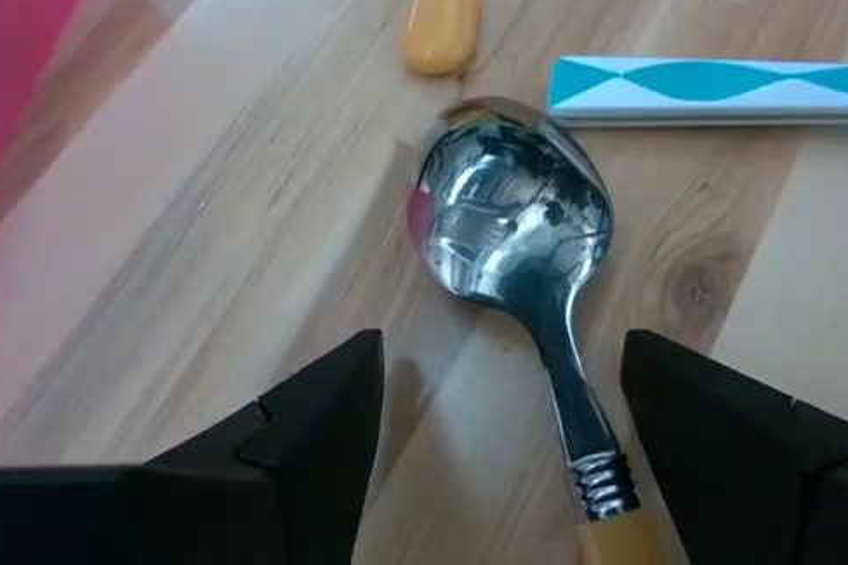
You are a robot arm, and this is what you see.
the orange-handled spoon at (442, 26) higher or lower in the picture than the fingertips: Higher.
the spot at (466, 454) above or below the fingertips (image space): Below.
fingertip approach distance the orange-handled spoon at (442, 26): 5.3 centimeters.
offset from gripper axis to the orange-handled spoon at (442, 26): 1.3 centimeters left, 6.1 centimeters up.
